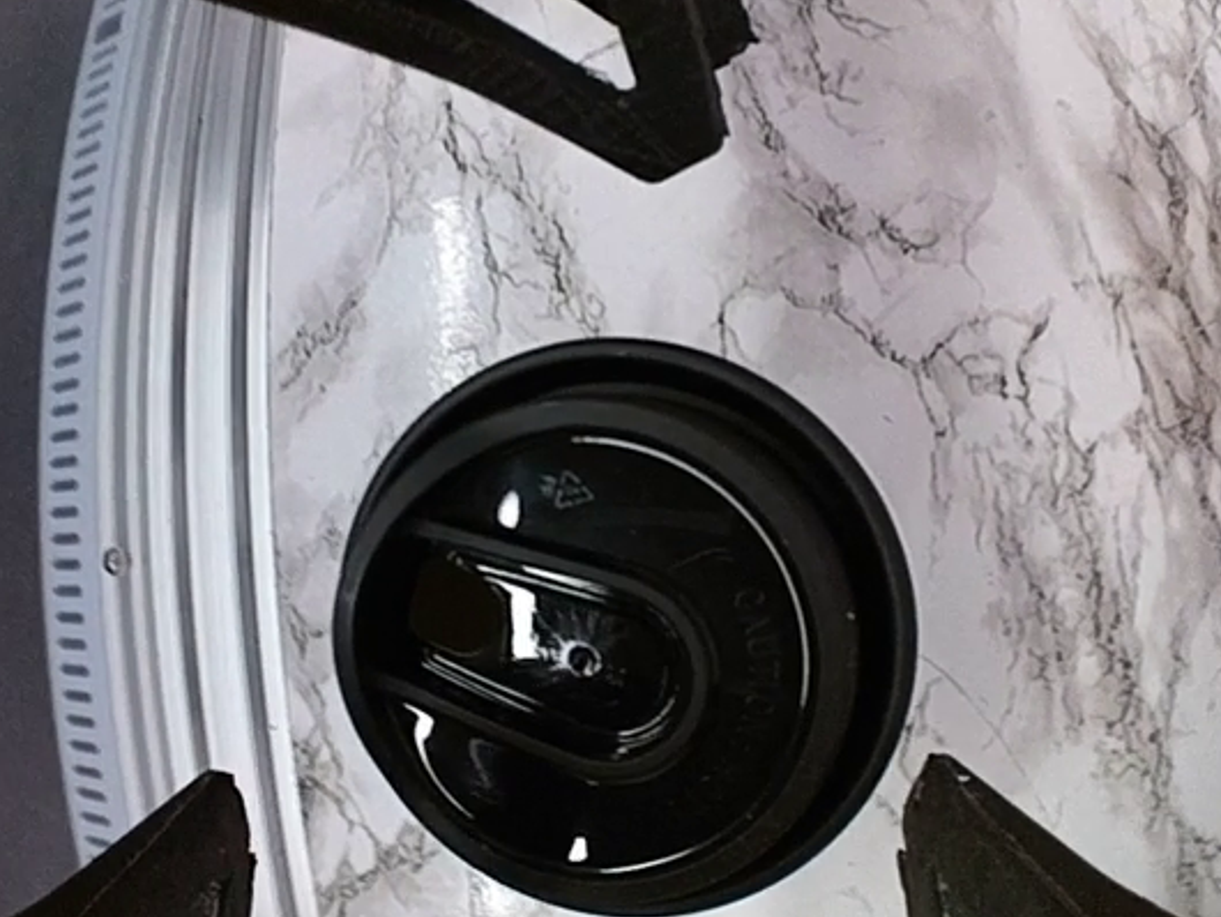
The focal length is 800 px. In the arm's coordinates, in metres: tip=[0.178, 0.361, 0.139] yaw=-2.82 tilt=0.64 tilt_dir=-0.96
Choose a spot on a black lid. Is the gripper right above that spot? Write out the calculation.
Black lid: at (623, 623)
Going straight down, the gripper lands at: (598, 793)
Offset right in the image ~ 0.004 m
Offset up in the image ~ 0.026 m
Image right, in the arm's axes = (cos(yaw), sin(yaw)) = (cos(-2.82), sin(-2.82)) = (-0.949, -0.316)
Image up, in the arm's axes = (-sin(yaw), cos(yaw)) = (0.316, -0.949)
Move = offset right * image right + offset up * image up = 0.004 * (-0.949, -0.316) + 0.026 * (0.316, -0.949) = (0.004, -0.026) m
Goal = tip + move = (0.178, 0.361) + (0.004, -0.026) = (0.182, 0.335) m
Length of the move = sqrt(0.004**2 + (-0.026)**2) = 0.026 m
Lined up (within 0.02 m)? 0.026 >= 0.02, so no
